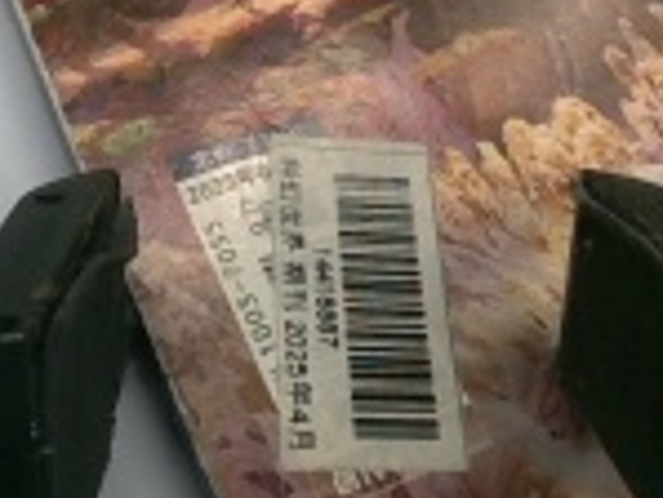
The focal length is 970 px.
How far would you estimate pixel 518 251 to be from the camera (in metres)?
0.10

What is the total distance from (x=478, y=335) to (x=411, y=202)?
0.02 m

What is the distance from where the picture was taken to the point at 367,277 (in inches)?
3.90

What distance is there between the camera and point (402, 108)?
0.11 meters

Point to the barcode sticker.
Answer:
[371,304]

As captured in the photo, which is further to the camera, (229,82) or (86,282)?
(229,82)

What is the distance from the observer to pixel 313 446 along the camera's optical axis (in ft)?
0.30

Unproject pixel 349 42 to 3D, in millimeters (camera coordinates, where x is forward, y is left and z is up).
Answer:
(114, -2, 25)

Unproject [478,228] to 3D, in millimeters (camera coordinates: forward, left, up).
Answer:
(104, -15, 2)

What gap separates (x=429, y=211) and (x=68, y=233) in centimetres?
4.0

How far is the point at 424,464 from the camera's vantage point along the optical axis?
0.304ft

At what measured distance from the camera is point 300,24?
0.11 m

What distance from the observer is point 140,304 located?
9.4 cm

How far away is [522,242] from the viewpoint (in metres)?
0.10

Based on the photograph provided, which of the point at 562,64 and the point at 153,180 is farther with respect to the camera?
the point at 562,64

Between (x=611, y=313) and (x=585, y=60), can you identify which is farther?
(x=585, y=60)

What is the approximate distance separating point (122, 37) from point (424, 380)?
0.166 feet
